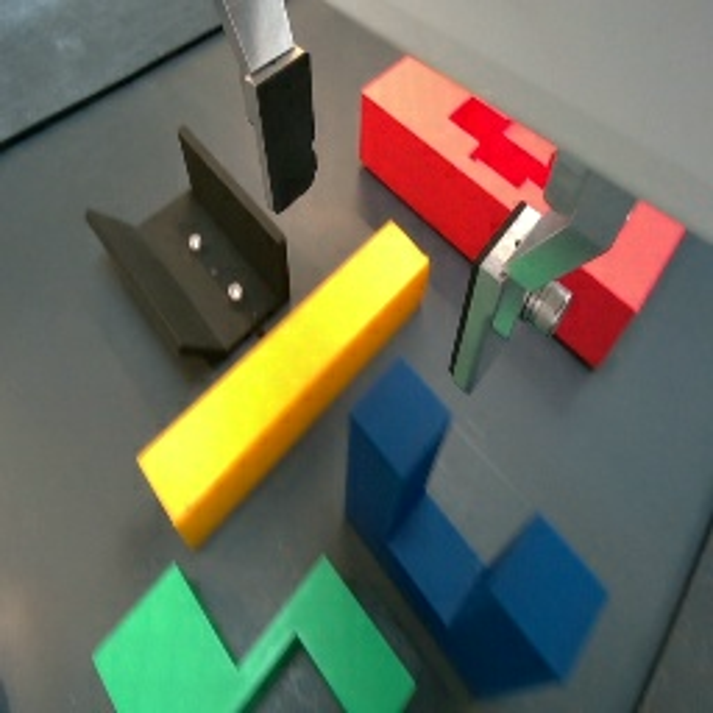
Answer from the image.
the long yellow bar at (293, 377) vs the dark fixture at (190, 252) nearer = long yellow bar
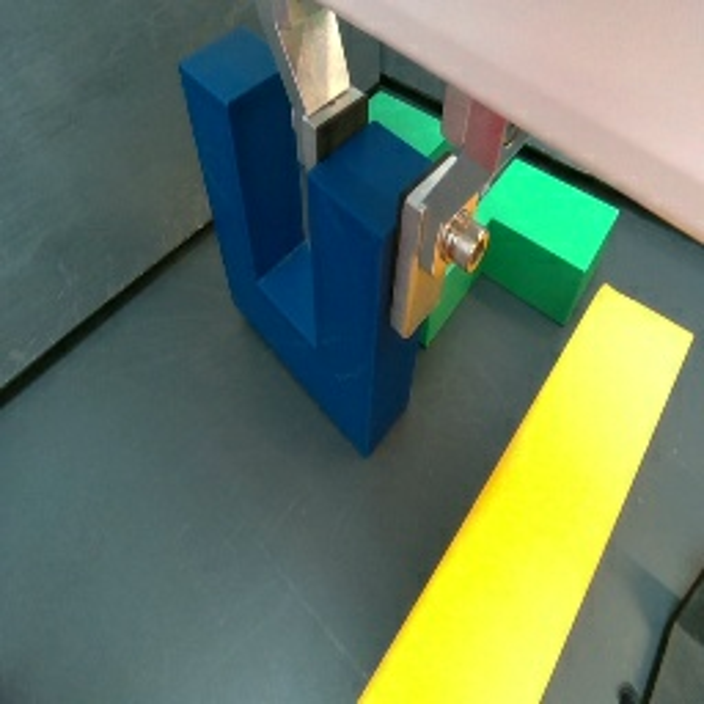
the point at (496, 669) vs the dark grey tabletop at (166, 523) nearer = point at (496, 669)
